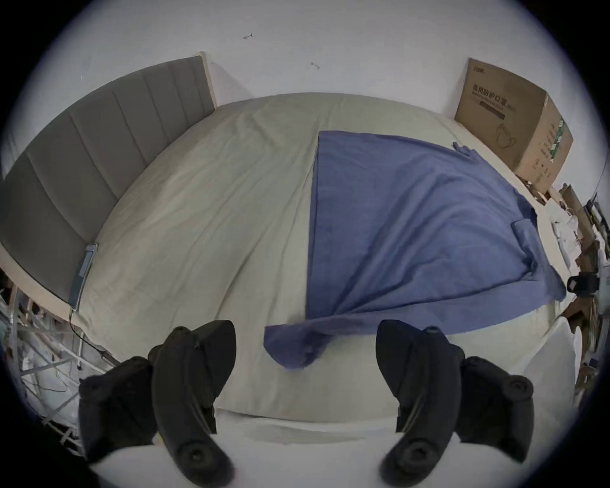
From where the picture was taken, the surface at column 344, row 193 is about 10 in away.
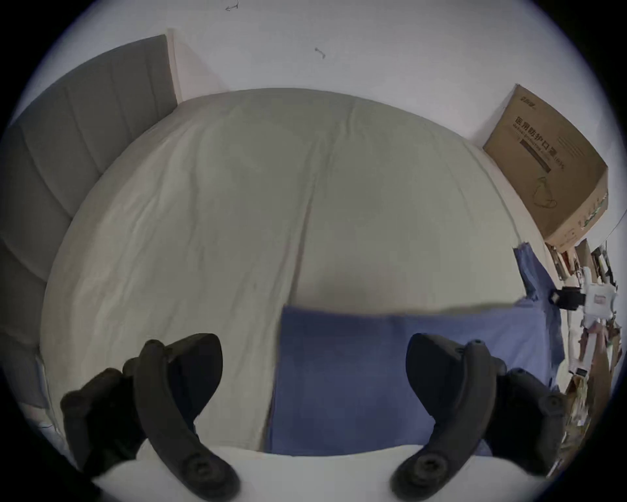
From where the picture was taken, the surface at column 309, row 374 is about 5 in away.
